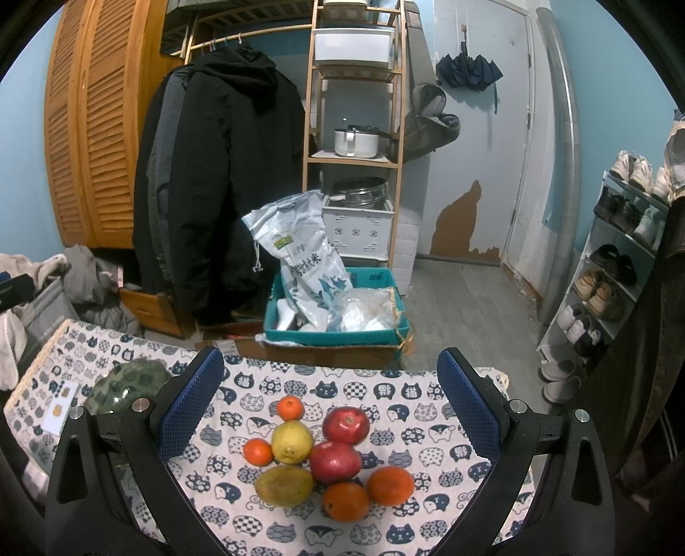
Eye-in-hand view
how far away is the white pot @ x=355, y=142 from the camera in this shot 74 cm.
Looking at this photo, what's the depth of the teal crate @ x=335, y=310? 67 cm.
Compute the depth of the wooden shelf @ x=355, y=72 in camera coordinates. 70 cm.
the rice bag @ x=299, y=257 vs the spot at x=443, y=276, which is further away The spot at x=443, y=276.
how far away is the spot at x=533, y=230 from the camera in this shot 134 cm.
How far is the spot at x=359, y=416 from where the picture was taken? 36 cm.
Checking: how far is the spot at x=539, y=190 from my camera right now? 123 cm.
